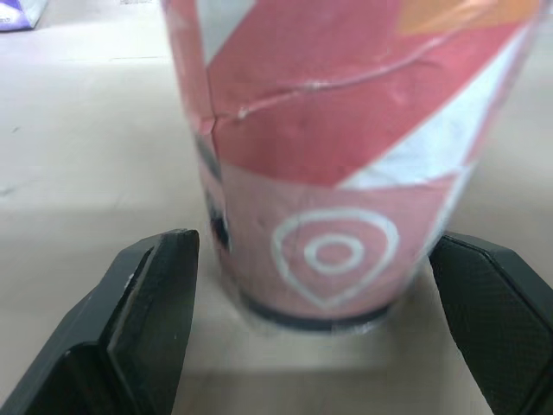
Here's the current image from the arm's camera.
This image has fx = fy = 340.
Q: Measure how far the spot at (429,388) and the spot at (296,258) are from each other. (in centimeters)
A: 4.8 centimeters
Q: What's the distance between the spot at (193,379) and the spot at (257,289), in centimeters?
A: 2.9 centimeters
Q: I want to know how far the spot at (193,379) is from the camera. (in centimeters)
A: 8.3 centimeters
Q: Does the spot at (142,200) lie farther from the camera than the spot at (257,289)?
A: Yes
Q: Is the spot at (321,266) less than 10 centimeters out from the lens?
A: Yes
